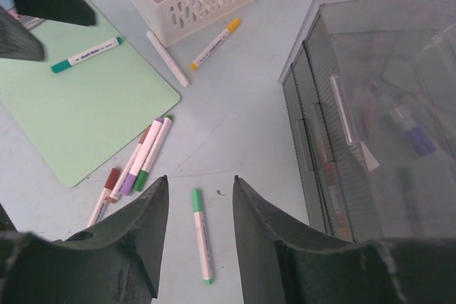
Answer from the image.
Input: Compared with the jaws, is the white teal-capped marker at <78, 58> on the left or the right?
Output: Left.
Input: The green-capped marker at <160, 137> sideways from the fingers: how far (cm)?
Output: 6.0 cm to the left.
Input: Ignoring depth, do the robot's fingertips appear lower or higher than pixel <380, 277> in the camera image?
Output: Higher.
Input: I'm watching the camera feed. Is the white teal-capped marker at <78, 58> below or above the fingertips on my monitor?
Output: Above.
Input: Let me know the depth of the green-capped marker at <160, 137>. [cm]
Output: 40.2 cm.
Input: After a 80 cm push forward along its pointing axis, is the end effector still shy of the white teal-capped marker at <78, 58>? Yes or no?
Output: No.
